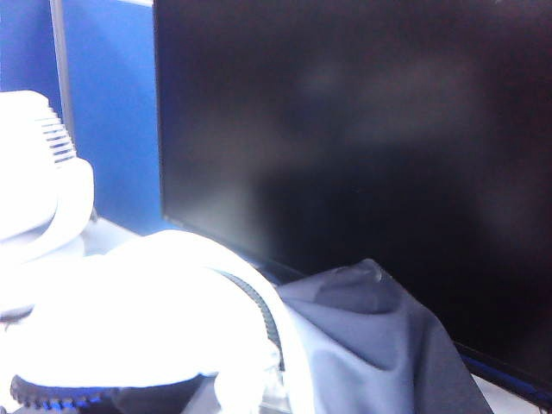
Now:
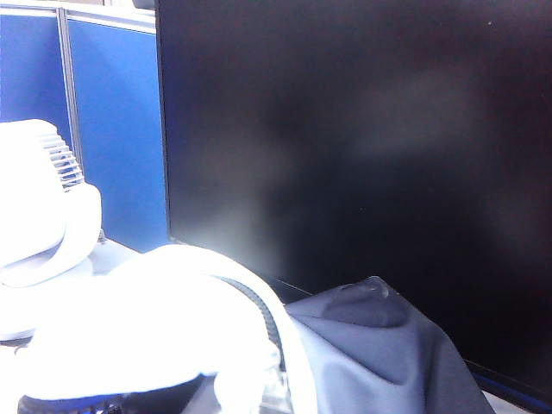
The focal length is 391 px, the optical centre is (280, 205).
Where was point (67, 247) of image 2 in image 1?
[58, 225]
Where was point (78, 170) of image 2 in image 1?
[70, 144]
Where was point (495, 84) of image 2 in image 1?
[495, 77]
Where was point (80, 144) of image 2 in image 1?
[71, 117]
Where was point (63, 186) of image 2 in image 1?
[55, 161]
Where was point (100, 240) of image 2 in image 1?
[92, 218]
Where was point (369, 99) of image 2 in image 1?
[369, 86]
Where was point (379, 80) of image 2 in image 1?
[380, 67]
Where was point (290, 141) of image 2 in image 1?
[287, 124]
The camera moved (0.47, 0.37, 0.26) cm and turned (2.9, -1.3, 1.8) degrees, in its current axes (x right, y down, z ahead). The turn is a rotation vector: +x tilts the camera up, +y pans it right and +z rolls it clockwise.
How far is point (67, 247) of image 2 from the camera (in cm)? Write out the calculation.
Same point in image 1: (58, 225)
Lens distortion: small
Corrected for the turn = (58, 225) rotated by (-2.9, 1.3, -1.8) degrees = (70, 251)
Shift in y = 251 - 247 = 4 px, too small to triangulate
Estimated depth: about 57.0 cm
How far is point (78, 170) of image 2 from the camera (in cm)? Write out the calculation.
Same point in image 1: (70, 144)
Lens distortion: small
Corrected for the turn = (70, 144) rotated by (-2.9, 1.3, -1.8) degrees = (81, 171)
Shift in x = 81 - 78 = 3 px, too small to triangulate
Estimated depth: about 62.3 cm
